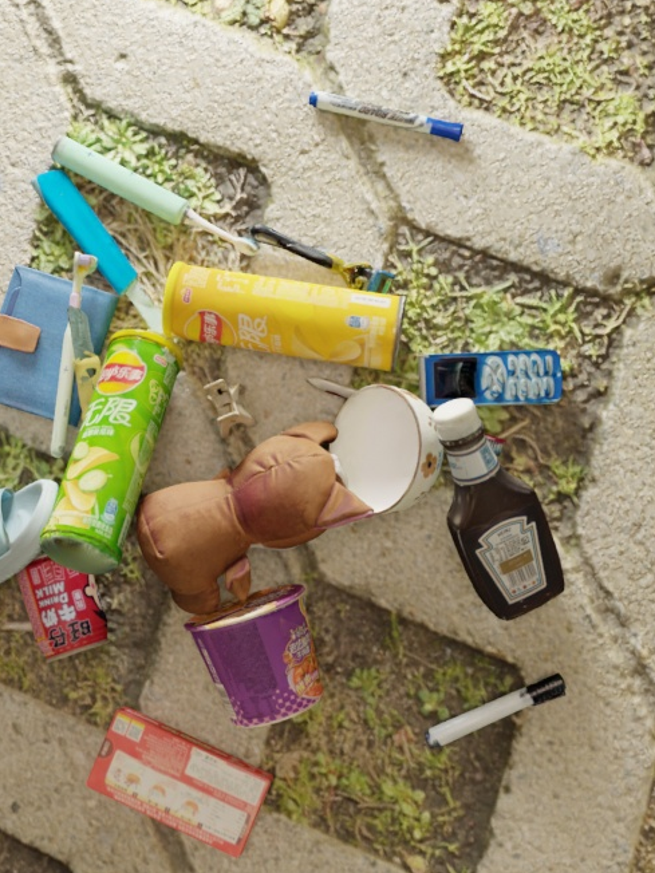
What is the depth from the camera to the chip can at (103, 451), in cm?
107.4
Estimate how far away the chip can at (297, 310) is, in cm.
110.9
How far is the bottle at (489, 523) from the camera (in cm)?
103.7
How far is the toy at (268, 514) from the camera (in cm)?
107.1
